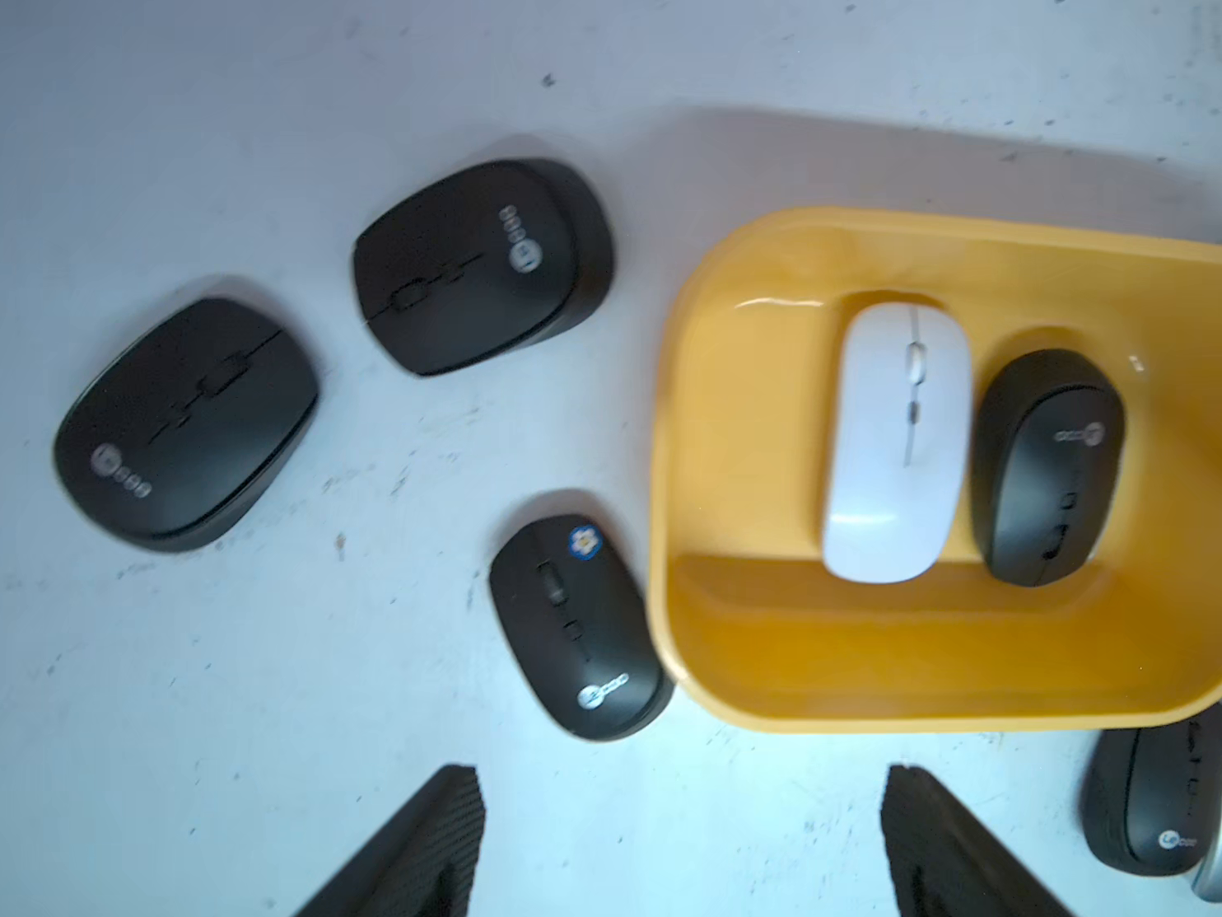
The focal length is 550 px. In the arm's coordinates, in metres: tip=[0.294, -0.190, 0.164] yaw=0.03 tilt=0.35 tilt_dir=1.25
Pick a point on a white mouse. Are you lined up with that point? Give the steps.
White mouse: pixel (902, 420)
Going straight down, the gripper lands at: (644, 609)
Error right in the image ~ 0.107 m
Error up in the image ~ 0.056 m
Image right, in the arm's axes = (cos(yaw), sin(yaw)) = (cos(0.03), sin(0.03)) = (1.000, 0.030)
Image up, in the arm's axes = (-sin(yaw), cos(yaw)) = (-0.030, 1.000)
Move = error right * image right + error up * image up = 0.107 * (1.000, 0.030) + 0.056 * (-0.030, 1.000) = (0.105, 0.059) m
Target = tip + move = (0.294, -0.190) + (0.105, 0.059) = (0.399, -0.131) m
Length of the move = sqrt(0.105**2 + 0.059**2) = 0.120 m
Lined up (within 0.02 m)? 0.120 >= 0.02, so no
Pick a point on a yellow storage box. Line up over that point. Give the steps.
Yellow storage box: pixel (1122, 647)
Going straight down, the gripper lands at: (644, 609)
Error right in the image ~ 0.211 m
Error up in the image ~ -0.037 m
Image right, in the arm's axes = (cos(yaw), sin(yaw)) = (cos(0.03), sin(0.03)) = (1.000, 0.030)
Image up, in the arm's axes = (-sin(yaw), cos(yaw)) = (-0.030, 1.000)
Move = error right * image right + error up * image up = 0.211 * (1.000, 0.030) + (-0.037) * (-0.030, 1.000) = (0.212, -0.031) m
Target = tip + move = (0.294, -0.190) + (0.212, -0.031) = (0.506, -0.221) m
Length of the move = sqrt(0.212**2 + (-0.031)**2) = 0.214 m
Already lined up (within 0.02 m)? 0.214 >= 0.02, so no
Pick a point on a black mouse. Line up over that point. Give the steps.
Black mouse: pixel (184, 427)
Going straight down, the gripper lands at: (644, 609)
Error right in the image ~ -0.157 m
Error up in the image ~ 0.057 m
Image right, in the arm's axes = (cos(yaw), sin(yaw)) = (cos(0.03), sin(0.03)) = (1.000, 0.030)
Image up, in the arm's axes = (-sin(yaw), cos(yaw)) = (-0.030, 1.000)
Move = error right * image right + error up * image up = -0.157 * (1.000, 0.030) + 0.057 * (-0.030, 1.000) = (-0.159, 0.052) m
Target = tip + move = (0.294, -0.190) + (-0.159, 0.052) = (0.135, -0.138) m
Length of the move = sqrt((-0.159)**2 + 0.052**2) = 0.167 m
Already lined up (within 0.02 m)? 0.167 >= 0.02, so no
